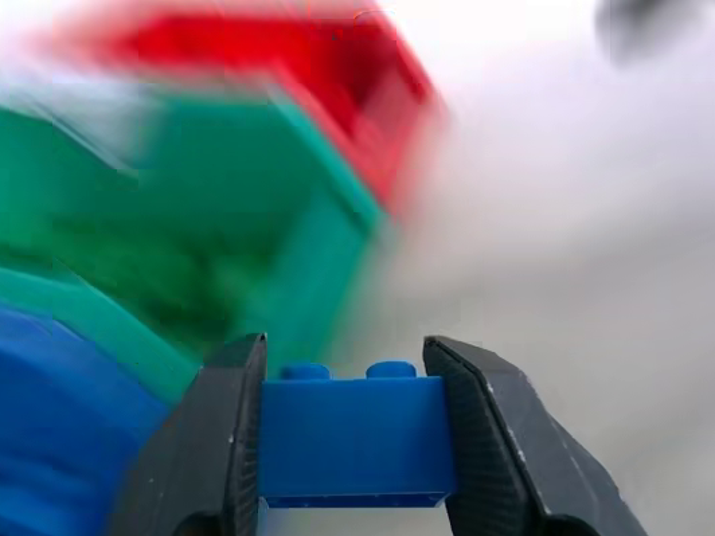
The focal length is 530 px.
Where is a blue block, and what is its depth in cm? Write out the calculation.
Location: (344, 443)
Opposite edges: (355, 381), (357, 507)
Size in the image = √((357 − 355)² + (507 − 381)²) = 126 px
True size ≈ 2.2 cm
Distance = focal length × true size / size in the image = 530 × 2.2 / 126 = 9.3 cm
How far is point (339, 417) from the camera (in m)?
0.089
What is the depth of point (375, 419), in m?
0.089
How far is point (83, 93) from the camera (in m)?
0.214
